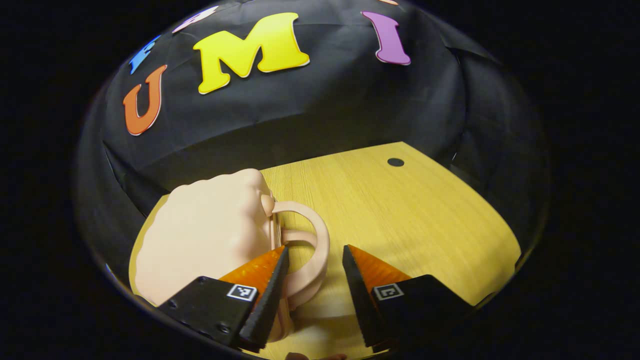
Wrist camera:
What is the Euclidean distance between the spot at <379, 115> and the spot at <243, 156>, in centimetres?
~47.6 centimetres
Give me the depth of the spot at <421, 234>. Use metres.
Looks like 0.257 metres.
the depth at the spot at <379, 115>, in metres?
0.470 metres, roughly.
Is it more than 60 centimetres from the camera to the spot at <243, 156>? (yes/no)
No
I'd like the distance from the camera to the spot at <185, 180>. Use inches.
It's about 17.8 inches away.
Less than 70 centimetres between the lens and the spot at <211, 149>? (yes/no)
Yes
